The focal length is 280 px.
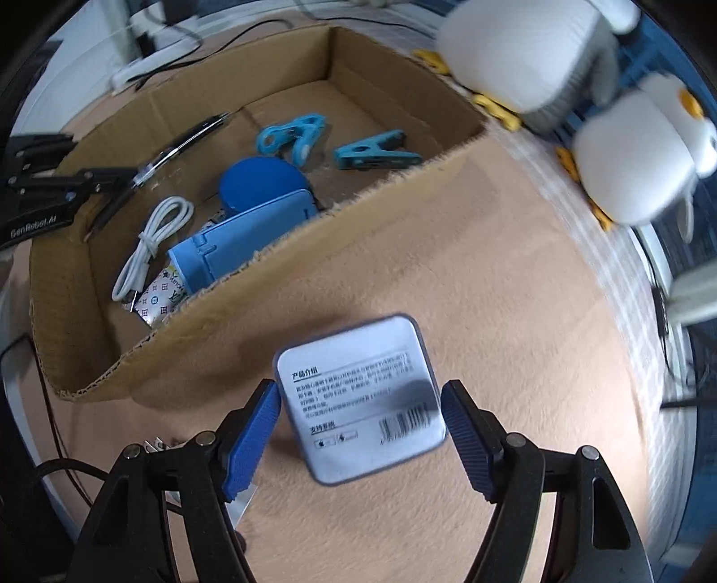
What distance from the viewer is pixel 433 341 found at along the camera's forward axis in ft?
0.507

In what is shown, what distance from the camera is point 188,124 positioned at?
0.146 metres

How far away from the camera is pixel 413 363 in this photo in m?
0.110

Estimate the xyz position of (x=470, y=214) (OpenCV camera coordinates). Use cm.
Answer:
(7.8, -6.9, 17.6)

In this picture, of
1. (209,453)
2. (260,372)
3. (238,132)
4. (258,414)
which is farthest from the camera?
(238,132)

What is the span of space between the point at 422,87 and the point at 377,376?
0.578 ft

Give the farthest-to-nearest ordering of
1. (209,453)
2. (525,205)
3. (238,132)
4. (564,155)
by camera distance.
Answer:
(564,155), (525,205), (238,132), (209,453)

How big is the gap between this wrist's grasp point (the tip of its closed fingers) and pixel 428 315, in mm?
59

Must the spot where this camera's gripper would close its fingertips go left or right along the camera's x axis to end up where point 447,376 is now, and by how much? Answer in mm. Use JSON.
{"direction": "right", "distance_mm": 50}

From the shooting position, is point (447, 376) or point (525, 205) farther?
point (525, 205)

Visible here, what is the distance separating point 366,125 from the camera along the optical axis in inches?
6.85

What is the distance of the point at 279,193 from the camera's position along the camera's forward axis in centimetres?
13.5

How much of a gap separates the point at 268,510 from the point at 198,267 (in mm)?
136

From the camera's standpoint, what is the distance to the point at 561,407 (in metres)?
0.157

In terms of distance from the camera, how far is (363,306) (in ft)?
0.502

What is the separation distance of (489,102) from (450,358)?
26.8cm

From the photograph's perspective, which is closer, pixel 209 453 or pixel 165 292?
pixel 209 453

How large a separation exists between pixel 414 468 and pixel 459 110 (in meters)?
0.212

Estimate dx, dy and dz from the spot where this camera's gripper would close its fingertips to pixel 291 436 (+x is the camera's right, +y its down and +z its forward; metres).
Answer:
(-0.038, 0.030, 0.005)

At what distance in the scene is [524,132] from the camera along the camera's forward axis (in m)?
0.216

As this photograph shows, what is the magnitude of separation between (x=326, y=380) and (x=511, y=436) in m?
0.070

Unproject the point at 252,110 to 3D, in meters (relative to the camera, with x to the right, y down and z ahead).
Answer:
(-0.086, -0.162, 0.165)

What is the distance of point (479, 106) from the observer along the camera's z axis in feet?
0.700

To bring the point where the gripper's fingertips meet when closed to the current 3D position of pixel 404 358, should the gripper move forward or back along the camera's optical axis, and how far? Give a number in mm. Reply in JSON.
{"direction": "back", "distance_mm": 20}

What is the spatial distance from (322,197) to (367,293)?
0.065 m

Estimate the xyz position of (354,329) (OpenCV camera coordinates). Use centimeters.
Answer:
(-0.2, 0.7, 11.0)
